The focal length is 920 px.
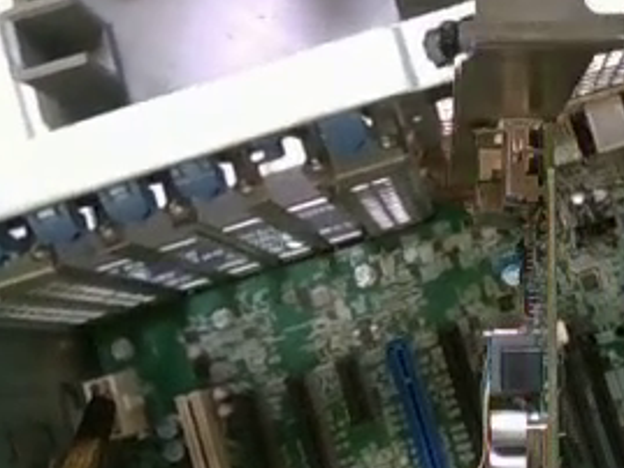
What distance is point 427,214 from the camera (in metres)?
0.348

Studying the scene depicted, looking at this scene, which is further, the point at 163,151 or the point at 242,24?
the point at 242,24

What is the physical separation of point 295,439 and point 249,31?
172 mm

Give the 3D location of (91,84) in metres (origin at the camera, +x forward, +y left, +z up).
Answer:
(0.386, 0.087, 0.059)

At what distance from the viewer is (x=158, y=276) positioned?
0.321m

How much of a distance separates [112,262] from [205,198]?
4.6 centimetres

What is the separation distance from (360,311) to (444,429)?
0.056m

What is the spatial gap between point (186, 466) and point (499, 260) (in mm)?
146

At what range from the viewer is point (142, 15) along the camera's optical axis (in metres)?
0.408

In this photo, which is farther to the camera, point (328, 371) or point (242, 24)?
point (242, 24)

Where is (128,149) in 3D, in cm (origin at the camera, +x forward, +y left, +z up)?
(22.0, 4.1, 1.9)

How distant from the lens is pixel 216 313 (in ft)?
1.204

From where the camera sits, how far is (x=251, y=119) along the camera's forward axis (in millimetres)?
216

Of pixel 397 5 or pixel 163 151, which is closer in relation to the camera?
pixel 163 151

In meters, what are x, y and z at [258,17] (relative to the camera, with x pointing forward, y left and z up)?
(0.400, 0.021, 0.091)

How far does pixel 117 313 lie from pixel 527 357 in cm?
25.5

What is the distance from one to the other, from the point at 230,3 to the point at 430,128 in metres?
0.155

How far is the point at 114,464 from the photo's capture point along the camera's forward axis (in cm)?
35.6

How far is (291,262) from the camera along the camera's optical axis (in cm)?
36.7

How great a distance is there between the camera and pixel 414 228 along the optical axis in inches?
14.15

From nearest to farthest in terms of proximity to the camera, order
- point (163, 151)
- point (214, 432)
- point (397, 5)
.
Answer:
point (163, 151) → point (214, 432) → point (397, 5)

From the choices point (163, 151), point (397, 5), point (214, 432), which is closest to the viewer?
point (163, 151)

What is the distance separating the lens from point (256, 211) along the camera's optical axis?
0.270m
